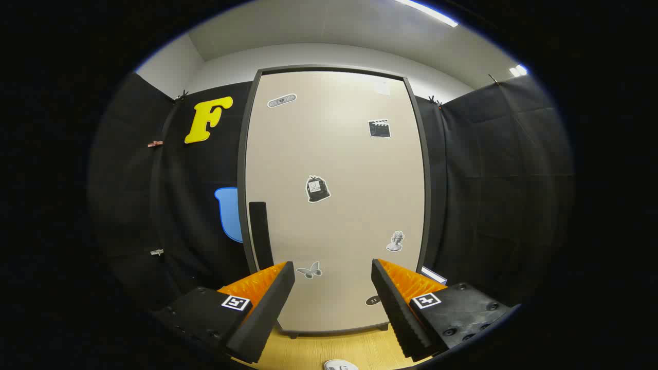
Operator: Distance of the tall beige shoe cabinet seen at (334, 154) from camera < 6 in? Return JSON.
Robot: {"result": false}
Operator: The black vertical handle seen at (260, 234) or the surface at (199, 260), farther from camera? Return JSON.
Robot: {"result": "surface at (199, 260)"}
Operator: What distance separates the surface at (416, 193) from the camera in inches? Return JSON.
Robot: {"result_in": 12.0}
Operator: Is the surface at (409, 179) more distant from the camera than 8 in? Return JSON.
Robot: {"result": true}
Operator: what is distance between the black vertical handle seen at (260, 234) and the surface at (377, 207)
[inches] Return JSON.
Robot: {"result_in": 8.6}
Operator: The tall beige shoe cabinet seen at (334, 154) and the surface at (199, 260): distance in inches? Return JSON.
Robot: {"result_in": 35.4}
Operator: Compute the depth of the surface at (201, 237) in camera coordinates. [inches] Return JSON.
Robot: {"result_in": 24.2}
